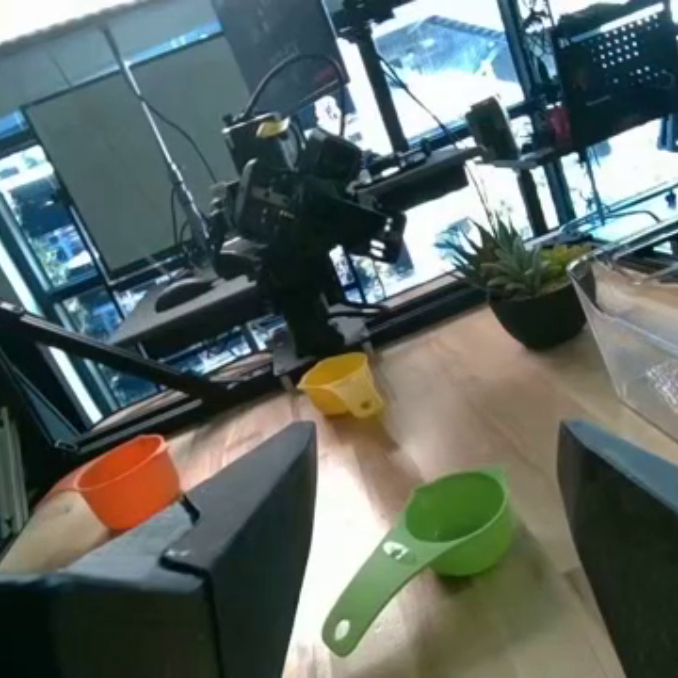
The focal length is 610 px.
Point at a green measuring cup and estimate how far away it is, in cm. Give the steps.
Position in the image: (447, 505)
Edge pixels: (337, 598), (507, 494)
Size in pixels = sqrt((507 - 337)^2 + (598 - 494)^2) = 199 px
True size ≈ 11.5 cm
Distance = focal length * true size / size in pixels = 610 * 11.5 / 199 = 35.3 cm
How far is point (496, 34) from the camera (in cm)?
319.9
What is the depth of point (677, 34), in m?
2.25
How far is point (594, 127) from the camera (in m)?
2.33
